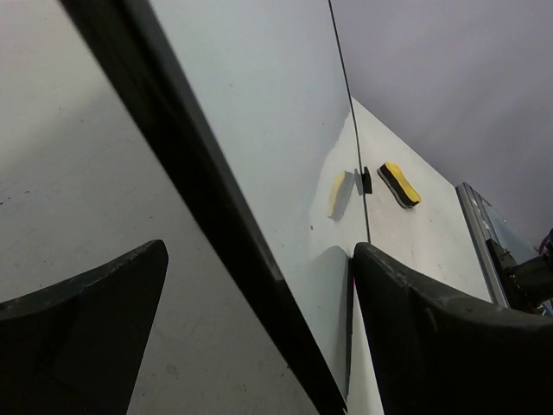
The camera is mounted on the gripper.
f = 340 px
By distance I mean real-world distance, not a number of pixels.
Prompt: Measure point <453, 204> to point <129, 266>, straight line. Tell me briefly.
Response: approx 64.2 cm

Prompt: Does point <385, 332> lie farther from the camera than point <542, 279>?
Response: no

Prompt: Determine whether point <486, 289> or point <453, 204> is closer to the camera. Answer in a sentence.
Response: Point <486, 289> is closer.

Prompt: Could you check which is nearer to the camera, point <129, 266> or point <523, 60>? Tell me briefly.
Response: Point <129, 266>, by the look of it.

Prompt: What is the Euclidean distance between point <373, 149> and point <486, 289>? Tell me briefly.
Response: Roughly 26.3 cm.

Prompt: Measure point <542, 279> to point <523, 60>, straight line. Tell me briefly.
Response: About 38.8 cm apart.

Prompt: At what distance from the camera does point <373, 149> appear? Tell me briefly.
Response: 54.6 cm, roughly.

